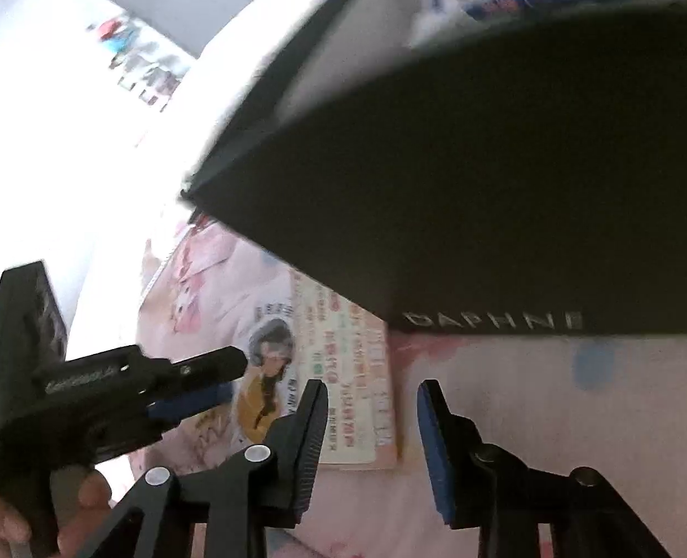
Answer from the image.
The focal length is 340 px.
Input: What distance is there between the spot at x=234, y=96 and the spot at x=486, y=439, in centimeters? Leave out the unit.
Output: 54.0
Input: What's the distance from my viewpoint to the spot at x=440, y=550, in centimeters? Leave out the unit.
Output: 10.3
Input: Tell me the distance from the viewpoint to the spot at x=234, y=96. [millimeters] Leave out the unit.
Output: 459
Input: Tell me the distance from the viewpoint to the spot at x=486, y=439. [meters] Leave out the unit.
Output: 0.117
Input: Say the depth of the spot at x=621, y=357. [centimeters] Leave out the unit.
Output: 9.5
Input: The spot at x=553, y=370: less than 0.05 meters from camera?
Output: No
